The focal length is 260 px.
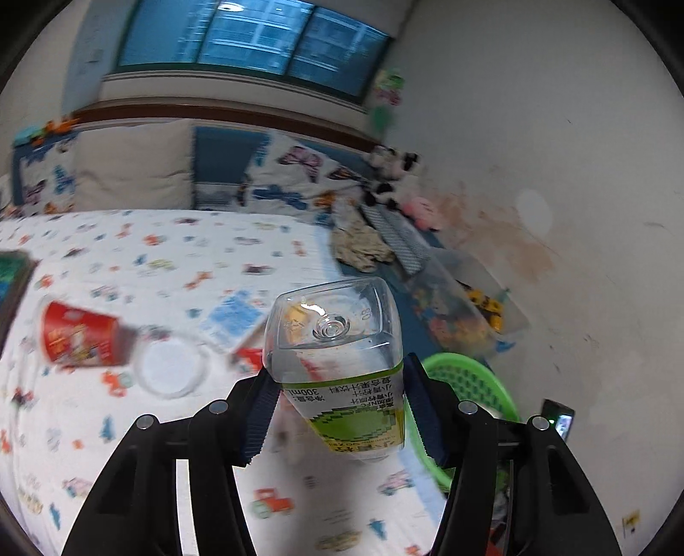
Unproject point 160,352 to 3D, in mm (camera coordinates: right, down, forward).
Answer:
(-228, 77, 269)

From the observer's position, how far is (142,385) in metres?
0.229

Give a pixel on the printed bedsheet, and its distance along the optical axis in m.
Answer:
(135, 410), 0.205 m

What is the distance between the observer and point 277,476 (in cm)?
22.4

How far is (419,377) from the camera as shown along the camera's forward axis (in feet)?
0.306

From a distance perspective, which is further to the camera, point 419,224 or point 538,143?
point 419,224

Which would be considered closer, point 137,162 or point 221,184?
point 137,162

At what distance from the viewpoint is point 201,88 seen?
1.170 m

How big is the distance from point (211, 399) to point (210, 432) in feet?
0.796

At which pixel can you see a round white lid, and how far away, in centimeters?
(171, 364), 26.7 centimeters

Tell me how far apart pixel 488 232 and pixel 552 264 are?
33.2 cm

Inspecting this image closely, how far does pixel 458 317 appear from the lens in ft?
2.710

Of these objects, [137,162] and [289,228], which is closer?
[289,228]

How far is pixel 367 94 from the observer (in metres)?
1.704

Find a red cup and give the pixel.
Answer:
(81,338)

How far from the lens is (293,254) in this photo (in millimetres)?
516

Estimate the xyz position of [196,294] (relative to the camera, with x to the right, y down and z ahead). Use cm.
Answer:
(-22.0, 0.4, 35.8)

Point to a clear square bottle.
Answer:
[338, 342]

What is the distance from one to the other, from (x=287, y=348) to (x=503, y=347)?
86.3cm

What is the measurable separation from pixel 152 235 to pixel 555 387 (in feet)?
4.249

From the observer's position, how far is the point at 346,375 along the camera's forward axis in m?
0.097
